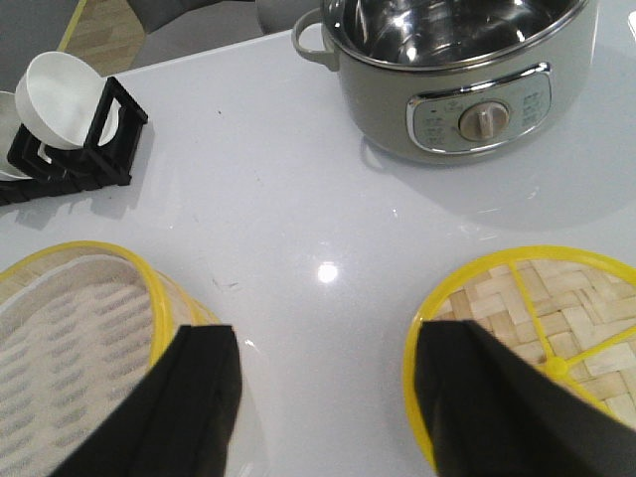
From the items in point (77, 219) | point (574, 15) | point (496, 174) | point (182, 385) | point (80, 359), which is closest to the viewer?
point (182, 385)

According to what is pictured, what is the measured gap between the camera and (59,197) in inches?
26.07

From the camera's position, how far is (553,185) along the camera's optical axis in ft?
1.521

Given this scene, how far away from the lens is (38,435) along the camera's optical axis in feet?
1.252

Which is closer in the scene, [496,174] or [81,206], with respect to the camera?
[496,174]

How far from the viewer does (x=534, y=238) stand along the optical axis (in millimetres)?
443

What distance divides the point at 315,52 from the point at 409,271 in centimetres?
22.7

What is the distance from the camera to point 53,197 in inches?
26.21

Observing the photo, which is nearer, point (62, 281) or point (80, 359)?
point (80, 359)

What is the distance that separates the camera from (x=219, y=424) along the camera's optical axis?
90 mm

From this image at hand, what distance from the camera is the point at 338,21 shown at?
452 millimetres

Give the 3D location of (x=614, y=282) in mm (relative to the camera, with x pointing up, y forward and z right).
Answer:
(-43, 381, 231)

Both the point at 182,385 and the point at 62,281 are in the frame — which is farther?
the point at 62,281

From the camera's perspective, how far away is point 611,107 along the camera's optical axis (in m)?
0.488

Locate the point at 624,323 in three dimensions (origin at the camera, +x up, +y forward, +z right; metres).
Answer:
(-0.070, 0.356, 0.224)

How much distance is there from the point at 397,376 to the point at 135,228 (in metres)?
0.360

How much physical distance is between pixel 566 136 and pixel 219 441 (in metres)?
0.493

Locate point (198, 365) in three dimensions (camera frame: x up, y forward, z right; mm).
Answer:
(-27, 94, -22)

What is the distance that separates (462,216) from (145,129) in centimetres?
45.0

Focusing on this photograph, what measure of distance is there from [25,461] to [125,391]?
87 millimetres

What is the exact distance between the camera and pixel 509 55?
0.374 metres

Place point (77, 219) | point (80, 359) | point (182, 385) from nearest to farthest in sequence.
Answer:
point (182, 385) → point (80, 359) → point (77, 219)

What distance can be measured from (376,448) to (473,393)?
0.339 metres
